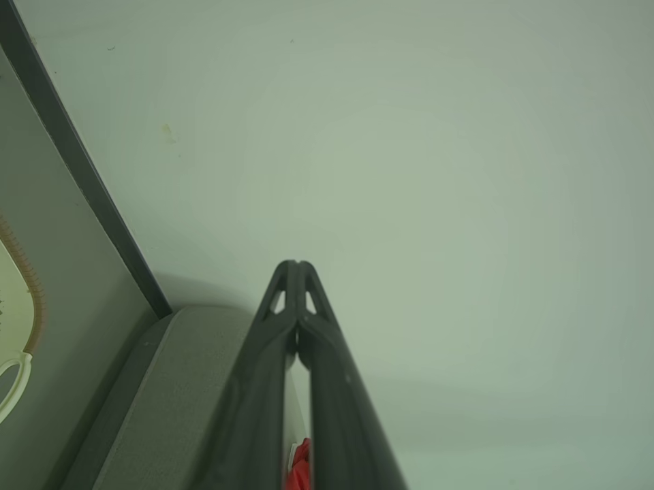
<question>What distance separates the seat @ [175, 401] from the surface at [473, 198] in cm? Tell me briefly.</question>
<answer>Roughly 63 centimetres.</answer>
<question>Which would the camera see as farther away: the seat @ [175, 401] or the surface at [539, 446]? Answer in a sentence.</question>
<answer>The surface at [539, 446] is further away.</answer>
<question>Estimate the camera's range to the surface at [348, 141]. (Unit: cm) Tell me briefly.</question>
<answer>Roughly 52 centimetres from the viewpoint.</answer>
